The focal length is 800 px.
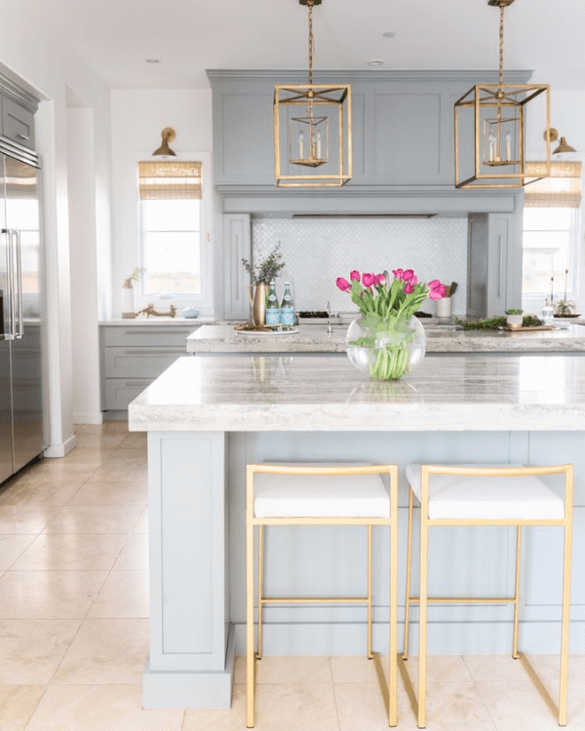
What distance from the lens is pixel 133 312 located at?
7035 mm

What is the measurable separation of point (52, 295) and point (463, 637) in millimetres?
3764

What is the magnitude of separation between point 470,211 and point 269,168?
5.56 feet

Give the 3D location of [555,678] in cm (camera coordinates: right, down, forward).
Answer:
(81, 96, 244)

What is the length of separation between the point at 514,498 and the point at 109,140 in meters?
5.91

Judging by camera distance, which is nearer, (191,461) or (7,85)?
(191,461)

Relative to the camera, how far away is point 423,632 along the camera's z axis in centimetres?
214

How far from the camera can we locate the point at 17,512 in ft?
13.8

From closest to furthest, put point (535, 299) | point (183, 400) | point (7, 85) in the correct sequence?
point (183, 400), point (7, 85), point (535, 299)

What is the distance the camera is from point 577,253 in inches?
290

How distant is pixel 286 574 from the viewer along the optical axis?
2582mm

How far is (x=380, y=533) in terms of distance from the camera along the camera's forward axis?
2586 millimetres

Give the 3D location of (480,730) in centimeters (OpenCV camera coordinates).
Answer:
(51, 99, 217)

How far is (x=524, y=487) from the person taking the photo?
2.20 meters

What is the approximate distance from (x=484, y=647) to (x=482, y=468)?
0.82 m

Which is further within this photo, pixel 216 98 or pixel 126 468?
pixel 216 98

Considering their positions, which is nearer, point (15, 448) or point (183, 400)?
point (183, 400)

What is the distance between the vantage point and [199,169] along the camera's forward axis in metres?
7.18

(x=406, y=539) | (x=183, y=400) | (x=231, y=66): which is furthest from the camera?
(x=231, y=66)

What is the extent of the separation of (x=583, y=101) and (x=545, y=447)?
18.4ft

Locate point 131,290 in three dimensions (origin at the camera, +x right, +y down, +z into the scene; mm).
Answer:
(-1428, -660, 7051)

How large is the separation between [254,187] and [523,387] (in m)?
4.36

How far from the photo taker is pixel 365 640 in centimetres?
260
